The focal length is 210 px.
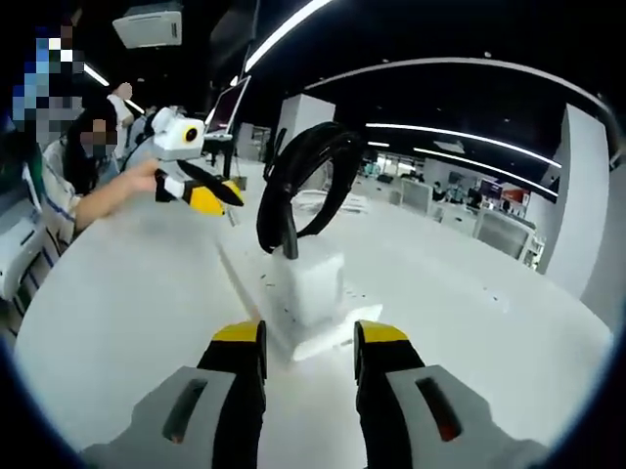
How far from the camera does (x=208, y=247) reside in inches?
9.88

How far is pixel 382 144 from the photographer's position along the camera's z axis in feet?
14.70

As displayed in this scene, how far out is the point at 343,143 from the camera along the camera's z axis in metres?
0.11

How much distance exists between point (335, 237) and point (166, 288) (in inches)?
11.61

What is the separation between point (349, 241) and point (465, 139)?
4745 millimetres

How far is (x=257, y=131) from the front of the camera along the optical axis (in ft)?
15.38

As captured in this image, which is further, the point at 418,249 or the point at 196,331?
the point at 418,249

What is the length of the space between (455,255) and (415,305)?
1.072 ft

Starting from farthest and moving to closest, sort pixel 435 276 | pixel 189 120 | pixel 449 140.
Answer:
pixel 449 140 > pixel 435 276 > pixel 189 120

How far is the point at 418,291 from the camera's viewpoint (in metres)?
0.24

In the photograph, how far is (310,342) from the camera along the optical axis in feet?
0.40

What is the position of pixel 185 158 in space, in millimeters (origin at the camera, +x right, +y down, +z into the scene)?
(-197, -116, 262)

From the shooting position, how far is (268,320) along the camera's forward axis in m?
0.15

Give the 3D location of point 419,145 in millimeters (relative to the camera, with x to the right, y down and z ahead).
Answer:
(2560, -2121, 4143)

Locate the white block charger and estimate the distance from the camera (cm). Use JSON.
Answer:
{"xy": [315, 285], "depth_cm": 11.1}

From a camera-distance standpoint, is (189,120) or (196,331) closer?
(196,331)

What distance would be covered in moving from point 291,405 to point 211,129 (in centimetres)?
90.7

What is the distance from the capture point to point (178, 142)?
229 mm
